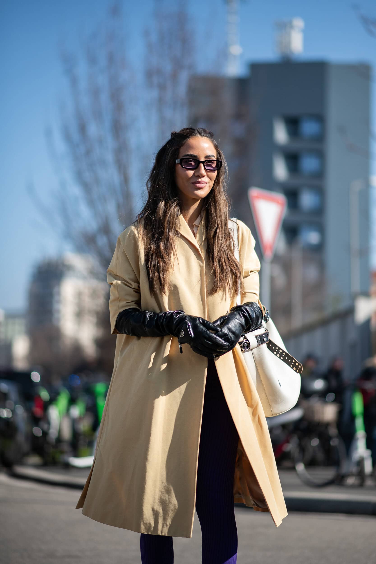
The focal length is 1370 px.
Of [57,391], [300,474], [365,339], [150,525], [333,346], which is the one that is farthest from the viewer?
[333,346]

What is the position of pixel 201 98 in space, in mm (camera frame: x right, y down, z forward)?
(369, -4924, 36656)

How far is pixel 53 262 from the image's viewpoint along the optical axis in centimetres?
4848

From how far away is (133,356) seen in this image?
504 cm

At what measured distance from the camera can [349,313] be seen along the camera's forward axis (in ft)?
100

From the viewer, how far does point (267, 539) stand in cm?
945

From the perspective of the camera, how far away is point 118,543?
913cm

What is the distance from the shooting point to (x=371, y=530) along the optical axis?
32.8 feet

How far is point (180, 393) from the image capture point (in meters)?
4.91

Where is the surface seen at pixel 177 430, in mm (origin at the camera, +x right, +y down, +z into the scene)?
(-36, 530, 4878)

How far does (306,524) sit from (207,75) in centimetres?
2699

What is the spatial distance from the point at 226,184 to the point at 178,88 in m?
30.5

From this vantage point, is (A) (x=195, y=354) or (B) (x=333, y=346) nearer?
(A) (x=195, y=354)

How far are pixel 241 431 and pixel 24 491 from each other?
385 inches

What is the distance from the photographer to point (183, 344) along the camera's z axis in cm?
496

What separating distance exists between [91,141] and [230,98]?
15.8 feet

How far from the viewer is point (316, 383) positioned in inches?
638

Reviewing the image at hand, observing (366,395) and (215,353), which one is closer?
(215,353)

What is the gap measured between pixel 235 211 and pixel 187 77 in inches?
1195

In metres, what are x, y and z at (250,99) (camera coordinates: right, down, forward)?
(1.84, -5.40, 40.41)

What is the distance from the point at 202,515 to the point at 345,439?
10128mm

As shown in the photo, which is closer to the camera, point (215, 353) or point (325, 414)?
point (215, 353)

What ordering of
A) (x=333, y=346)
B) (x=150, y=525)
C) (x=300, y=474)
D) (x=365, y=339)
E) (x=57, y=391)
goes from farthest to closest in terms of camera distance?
(x=333, y=346), (x=365, y=339), (x=57, y=391), (x=300, y=474), (x=150, y=525)
